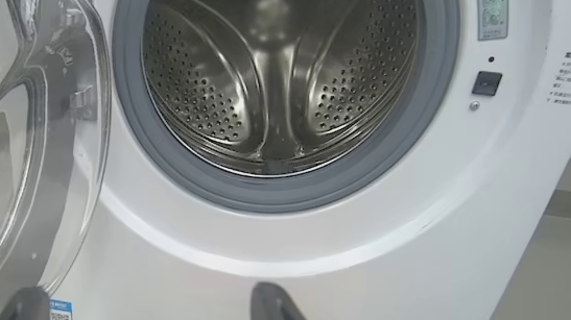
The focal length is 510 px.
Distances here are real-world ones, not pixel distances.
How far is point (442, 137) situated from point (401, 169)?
51 millimetres

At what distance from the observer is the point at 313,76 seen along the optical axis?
932mm

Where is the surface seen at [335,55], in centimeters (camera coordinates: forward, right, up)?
(91.8, 7.4, 16.4)

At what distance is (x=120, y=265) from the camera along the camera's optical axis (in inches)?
24.66

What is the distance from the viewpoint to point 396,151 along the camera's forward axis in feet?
1.992

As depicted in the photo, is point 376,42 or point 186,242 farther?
point 376,42

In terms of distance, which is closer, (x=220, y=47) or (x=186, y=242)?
(x=186, y=242)

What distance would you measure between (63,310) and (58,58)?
39.9 cm

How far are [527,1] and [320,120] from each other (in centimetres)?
44.1

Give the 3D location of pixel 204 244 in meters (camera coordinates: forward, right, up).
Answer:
(0.639, -0.099, -0.106)

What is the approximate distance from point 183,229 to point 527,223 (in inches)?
15.00

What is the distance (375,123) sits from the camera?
24.25 inches

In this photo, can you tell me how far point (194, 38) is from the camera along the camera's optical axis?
917 mm

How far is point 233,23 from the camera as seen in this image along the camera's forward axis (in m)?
0.909

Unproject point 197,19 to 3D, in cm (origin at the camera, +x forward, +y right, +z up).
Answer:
(90.9, -15.0, 23.7)

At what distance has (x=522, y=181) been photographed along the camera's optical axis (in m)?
0.608

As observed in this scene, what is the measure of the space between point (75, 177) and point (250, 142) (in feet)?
1.894

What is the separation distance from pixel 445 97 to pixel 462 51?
0.046m

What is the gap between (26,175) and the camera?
1.385 ft

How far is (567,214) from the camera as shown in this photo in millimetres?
1536

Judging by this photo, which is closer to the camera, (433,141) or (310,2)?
(433,141)
